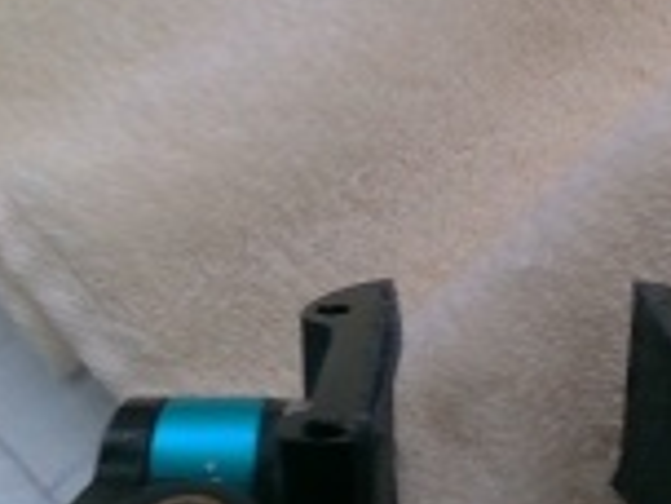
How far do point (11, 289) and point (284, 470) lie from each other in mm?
73

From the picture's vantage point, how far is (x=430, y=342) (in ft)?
0.36

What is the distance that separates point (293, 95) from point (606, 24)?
55mm

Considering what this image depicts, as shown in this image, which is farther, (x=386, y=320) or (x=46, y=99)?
(x=46, y=99)

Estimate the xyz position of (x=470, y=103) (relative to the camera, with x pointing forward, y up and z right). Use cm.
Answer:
(15.2, 2.3, 2.2)

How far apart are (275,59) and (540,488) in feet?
0.28

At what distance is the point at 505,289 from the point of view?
0.366 ft

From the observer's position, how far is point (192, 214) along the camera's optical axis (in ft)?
0.41

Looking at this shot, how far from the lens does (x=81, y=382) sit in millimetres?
140

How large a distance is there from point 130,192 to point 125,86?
0.073 feet

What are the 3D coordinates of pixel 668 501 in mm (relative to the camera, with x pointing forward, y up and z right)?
(84, -23, 30)

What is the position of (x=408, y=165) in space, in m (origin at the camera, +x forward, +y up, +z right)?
(0.142, 0.013, 0.011)

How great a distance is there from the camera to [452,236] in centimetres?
13.4

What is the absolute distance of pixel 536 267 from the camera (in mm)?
112

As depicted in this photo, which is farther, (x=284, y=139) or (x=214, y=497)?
(x=284, y=139)

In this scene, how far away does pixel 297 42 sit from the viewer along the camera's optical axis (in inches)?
6.15

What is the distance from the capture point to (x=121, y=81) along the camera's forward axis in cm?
15.0

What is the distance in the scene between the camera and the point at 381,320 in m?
0.09

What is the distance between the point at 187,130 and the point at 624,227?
0.07 meters

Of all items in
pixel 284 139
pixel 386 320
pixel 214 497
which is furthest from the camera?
pixel 284 139

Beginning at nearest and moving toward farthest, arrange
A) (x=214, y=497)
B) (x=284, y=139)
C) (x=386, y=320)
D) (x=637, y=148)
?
(x=214, y=497) → (x=386, y=320) → (x=637, y=148) → (x=284, y=139)

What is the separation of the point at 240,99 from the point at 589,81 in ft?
0.18

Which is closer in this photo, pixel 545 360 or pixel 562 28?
pixel 545 360
